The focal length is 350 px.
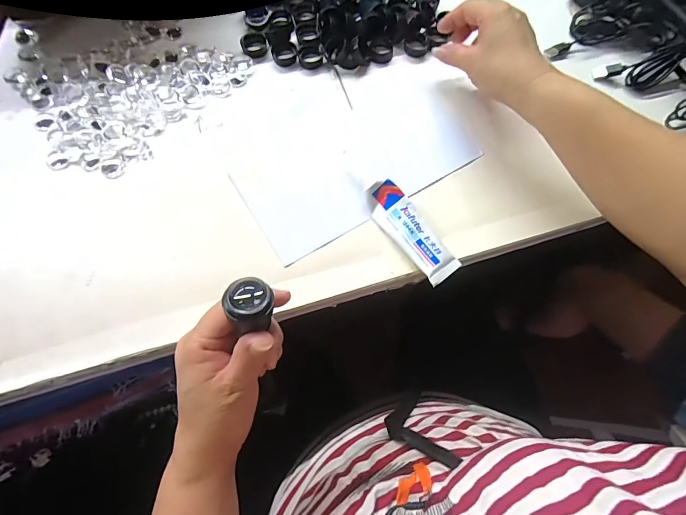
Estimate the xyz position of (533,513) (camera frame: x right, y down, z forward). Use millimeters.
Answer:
(104, 140, 191)

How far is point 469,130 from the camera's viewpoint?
1.215 feet

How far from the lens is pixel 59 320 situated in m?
0.283

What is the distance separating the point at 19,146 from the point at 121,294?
19.5cm

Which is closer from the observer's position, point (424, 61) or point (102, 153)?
point (102, 153)

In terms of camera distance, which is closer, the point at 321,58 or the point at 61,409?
the point at 321,58

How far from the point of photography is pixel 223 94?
375mm

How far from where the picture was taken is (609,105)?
10.92 inches

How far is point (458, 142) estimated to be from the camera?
0.368 metres

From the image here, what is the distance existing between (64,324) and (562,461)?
1.226 feet

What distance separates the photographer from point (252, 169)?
0.345 metres

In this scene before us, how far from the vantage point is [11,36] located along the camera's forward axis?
381 mm

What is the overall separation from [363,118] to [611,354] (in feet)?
2.597

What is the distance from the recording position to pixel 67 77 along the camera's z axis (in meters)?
0.364

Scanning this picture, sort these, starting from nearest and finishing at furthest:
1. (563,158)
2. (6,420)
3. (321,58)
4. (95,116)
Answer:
(563,158) < (95,116) < (321,58) < (6,420)

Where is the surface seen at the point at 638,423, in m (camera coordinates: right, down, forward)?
(0.648, 0.363, 0.766)

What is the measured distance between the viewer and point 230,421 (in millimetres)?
216

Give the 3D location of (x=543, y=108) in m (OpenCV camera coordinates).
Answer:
(0.173, -0.128, 0.301)

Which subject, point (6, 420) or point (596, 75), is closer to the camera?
point (596, 75)

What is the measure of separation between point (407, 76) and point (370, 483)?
1.359 ft

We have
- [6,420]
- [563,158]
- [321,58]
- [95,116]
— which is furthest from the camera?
[6,420]

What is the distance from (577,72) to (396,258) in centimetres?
32.8

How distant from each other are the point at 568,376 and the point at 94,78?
42.28 inches
